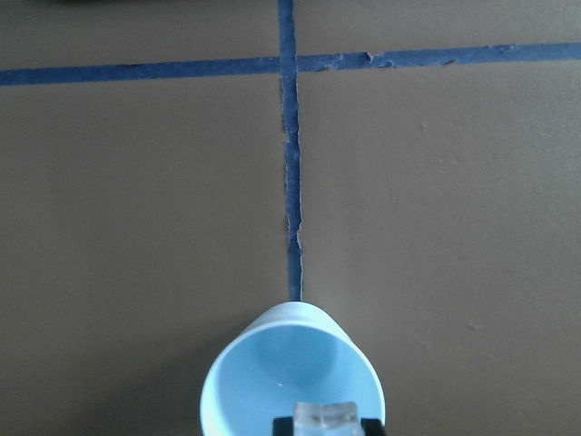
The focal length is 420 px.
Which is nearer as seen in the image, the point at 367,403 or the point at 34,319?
the point at 367,403

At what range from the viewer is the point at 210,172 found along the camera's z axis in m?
0.26

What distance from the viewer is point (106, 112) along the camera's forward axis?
0.26 m

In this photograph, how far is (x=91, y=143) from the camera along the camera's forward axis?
258 millimetres

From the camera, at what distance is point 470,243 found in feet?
0.83

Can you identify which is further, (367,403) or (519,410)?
(519,410)

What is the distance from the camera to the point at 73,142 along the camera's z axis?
25.8 cm

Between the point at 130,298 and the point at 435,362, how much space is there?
0.19 metres

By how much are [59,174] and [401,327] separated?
230 mm

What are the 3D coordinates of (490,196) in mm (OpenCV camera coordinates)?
(120, -12, 253)

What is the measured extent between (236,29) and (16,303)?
8.57 inches

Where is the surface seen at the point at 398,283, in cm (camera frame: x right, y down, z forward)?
(6.5, 4.1, 25.5)

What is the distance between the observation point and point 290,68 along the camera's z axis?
0.833 feet

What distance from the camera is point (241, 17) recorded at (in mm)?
254

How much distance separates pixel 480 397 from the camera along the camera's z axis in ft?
0.84

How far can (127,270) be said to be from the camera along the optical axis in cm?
26.0

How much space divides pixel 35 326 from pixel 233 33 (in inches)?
8.63

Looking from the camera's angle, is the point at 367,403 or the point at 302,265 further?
the point at 302,265

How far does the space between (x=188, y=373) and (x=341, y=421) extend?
0.457ft

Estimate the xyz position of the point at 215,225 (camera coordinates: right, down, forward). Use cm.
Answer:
(-4.7, 0.6, 25.7)

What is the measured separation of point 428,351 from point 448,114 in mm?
144
